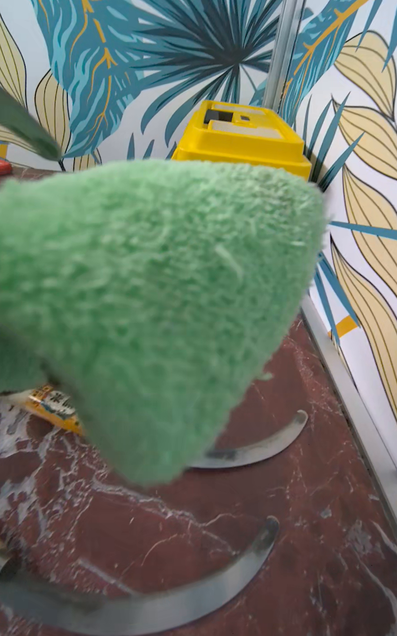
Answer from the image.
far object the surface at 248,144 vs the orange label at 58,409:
The surface at 248,144.
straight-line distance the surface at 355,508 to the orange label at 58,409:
9.0 in.
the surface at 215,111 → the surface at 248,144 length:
8.4 in.
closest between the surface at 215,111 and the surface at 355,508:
The surface at 355,508.
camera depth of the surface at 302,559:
9.0 in.
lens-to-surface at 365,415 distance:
12.8 in.
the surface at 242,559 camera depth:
8.8 in.
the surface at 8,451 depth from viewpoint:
10.1 in.
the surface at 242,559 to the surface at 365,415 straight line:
7.0 in.
